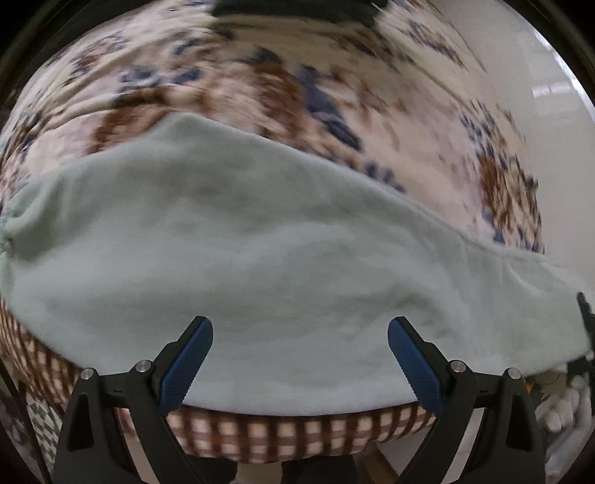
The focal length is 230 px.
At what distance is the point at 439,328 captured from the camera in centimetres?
25.1

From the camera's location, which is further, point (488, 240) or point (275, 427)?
point (488, 240)

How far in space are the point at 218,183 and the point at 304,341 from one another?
0.591 ft

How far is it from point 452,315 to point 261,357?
252 millimetres

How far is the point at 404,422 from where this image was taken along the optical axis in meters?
0.23

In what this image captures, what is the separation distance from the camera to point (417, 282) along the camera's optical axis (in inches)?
9.60

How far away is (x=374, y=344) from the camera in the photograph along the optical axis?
0.24 m

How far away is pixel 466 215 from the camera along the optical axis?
0.906 ft

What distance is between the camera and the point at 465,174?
0.933ft

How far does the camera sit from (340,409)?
0.22 metres

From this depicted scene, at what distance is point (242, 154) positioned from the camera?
0.22 metres

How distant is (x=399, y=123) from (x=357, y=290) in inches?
9.53

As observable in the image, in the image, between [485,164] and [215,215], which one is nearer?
[215,215]

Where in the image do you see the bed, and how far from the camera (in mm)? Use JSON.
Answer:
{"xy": [334, 111], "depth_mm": 258}

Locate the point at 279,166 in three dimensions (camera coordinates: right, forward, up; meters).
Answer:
(-0.020, 0.224, 0.088)

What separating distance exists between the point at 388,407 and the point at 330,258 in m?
0.22

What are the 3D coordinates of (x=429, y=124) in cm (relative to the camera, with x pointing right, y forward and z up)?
(20.8, 27.7, 20.5)
